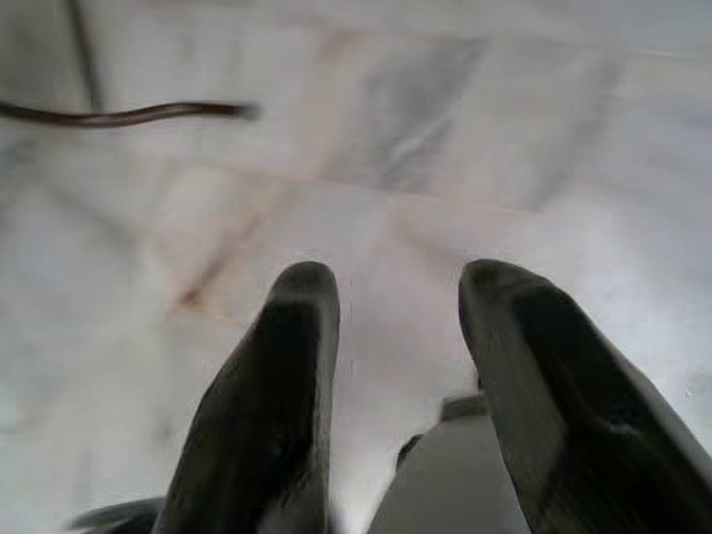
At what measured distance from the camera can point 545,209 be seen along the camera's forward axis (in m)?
0.64

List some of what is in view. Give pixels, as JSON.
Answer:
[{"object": "dark cable", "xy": [107, 117]}]

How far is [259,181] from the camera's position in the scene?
0.78 m

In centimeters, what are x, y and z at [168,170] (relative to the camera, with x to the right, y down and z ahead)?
(-33.0, -17.1, 82.1)

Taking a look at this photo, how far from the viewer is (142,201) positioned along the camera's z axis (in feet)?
2.71

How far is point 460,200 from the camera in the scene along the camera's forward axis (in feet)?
2.19

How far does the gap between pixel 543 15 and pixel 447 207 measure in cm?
37.0

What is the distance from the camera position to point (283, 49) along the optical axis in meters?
0.81

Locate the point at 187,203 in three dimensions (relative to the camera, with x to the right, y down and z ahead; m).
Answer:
(-0.291, -0.109, 0.805)

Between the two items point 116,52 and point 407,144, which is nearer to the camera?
point 407,144

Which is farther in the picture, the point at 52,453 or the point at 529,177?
the point at 52,453

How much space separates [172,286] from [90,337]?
0.613 feet

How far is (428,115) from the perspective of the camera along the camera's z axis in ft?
2.38

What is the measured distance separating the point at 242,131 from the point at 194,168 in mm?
106

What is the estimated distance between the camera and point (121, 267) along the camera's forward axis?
0.82 m

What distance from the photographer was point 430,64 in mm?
753

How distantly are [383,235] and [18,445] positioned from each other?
0.76 m
